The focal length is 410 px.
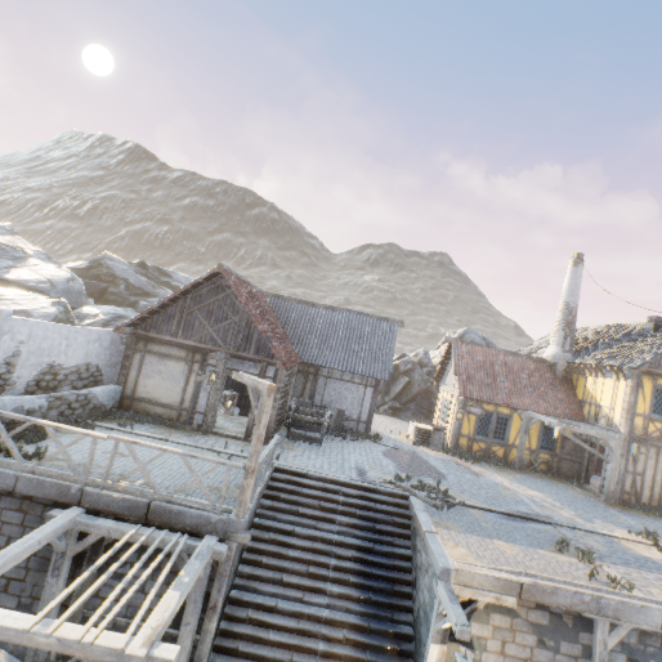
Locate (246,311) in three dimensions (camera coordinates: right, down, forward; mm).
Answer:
(-2916, -715, 14593)

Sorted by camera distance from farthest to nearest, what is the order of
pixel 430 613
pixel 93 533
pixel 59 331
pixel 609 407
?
1. pixel 609 407
2. pixel 59 331
3. pixel 430 613
4. pixel 93 533

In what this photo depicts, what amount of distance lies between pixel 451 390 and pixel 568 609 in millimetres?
13366

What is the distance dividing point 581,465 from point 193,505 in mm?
18582

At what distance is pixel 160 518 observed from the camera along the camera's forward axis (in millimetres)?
9229

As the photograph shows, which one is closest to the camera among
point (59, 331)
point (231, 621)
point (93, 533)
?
point (93, 533)

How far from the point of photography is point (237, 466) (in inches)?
365

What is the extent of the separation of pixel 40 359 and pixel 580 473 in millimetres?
22616

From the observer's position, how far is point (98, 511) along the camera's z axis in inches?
368

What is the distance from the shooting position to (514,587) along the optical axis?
9.00 metres

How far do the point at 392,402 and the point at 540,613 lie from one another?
20.4 meters

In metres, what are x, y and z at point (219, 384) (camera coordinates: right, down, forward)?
(-3.96, 1.90, 15.12)

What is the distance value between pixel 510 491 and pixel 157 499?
12973 millimetres

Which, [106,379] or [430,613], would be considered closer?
[430,613]

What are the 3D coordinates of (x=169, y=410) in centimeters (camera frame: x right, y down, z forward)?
(-583, 286, 1545)

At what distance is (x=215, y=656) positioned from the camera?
933cm

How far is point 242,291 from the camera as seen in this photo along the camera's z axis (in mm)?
15369

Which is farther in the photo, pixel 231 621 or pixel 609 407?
pixel 609 407

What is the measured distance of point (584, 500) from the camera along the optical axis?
16993 millimetres

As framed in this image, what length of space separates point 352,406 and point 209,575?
12050 millimetres

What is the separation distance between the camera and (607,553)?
1167 centimetres

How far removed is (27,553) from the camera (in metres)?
7.33

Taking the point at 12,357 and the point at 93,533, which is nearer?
the point at 93,533
